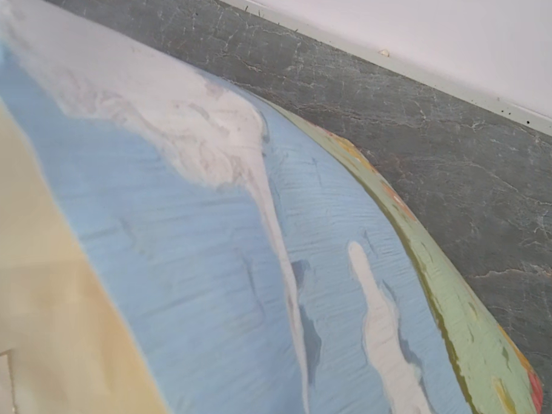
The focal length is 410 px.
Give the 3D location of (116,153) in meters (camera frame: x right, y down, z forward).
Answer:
(-0.028, -0.009, 0.076)

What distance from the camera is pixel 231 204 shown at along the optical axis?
0.089 m

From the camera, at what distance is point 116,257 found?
0.066m

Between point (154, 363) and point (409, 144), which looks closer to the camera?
point (154, 363)

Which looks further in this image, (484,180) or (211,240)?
(484,180)

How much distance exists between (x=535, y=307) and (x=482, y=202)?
0.101m

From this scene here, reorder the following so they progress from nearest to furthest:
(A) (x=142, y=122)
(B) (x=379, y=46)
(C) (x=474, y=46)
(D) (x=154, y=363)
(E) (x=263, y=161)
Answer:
(D) (x=154, y=363)
(A) (x=142, y=122)
(E) (x=263, y=161)
(C) (x=474, y=46)
(B) (x=379, y=46)

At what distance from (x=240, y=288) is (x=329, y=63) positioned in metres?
0.421

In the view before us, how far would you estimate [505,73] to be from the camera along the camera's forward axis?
0.434 meters

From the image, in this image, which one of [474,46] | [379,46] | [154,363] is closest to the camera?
[154,363]

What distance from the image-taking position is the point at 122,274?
0.065 m

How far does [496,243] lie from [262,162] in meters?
0.330

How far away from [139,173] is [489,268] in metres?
0.355

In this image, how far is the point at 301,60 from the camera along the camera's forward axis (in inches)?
18.18

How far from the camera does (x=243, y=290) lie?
0.256 ft

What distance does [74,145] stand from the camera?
0.071 meters

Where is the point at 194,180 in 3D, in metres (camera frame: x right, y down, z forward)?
(-0.016, -0.005, 0.086)

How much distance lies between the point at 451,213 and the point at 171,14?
0.374m

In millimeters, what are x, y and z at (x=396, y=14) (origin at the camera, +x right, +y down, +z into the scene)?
(133, -193, 447)

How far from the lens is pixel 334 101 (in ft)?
1.429

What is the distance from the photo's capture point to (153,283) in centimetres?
6.8

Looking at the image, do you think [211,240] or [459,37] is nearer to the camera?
[211,240]
